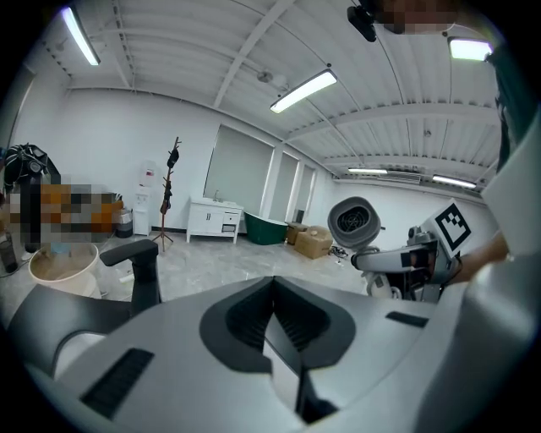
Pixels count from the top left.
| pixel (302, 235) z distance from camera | 284.7 cm |
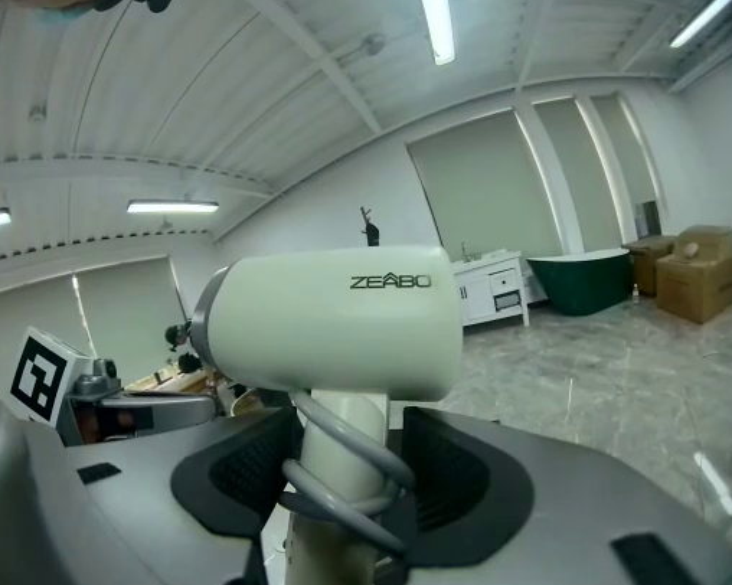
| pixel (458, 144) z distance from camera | 234.6 cm |
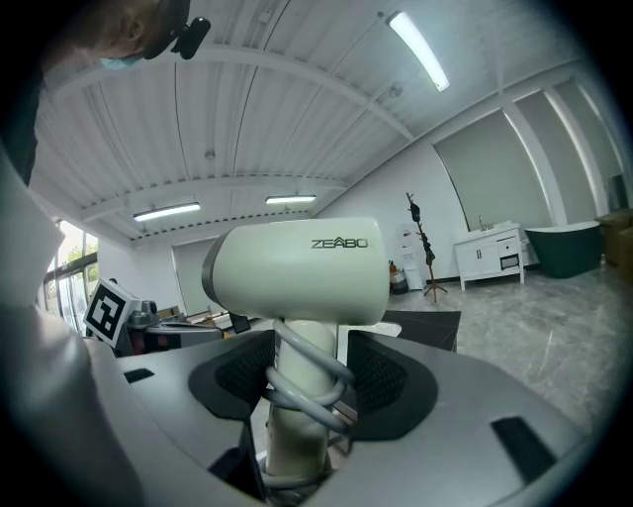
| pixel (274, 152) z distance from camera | 193.0 cm |
